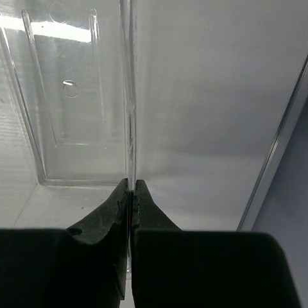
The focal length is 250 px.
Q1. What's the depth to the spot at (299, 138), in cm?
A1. 18.9 cm

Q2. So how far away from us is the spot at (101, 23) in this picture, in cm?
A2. 13.7 cm

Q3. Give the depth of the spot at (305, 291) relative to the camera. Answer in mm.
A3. 187 mm

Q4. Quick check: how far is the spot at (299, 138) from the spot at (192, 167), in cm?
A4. 8.1 cm

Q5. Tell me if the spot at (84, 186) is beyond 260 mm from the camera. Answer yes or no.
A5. No

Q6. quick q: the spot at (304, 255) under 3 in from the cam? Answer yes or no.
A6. No

